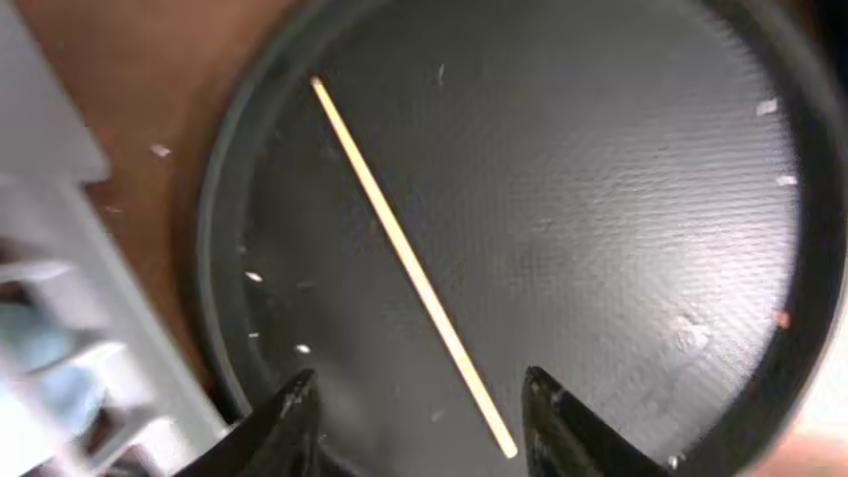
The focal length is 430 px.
If the end effector travels 2.8 in straight along where it's pointed, does it stop short of the single wooden chopstick at [412, 266]?
A. Yes
B. No
A
Give the distance from the end effector fingertips to the round black tray at [636, 199].
A. 7.9 in
B. 4.0 in
A
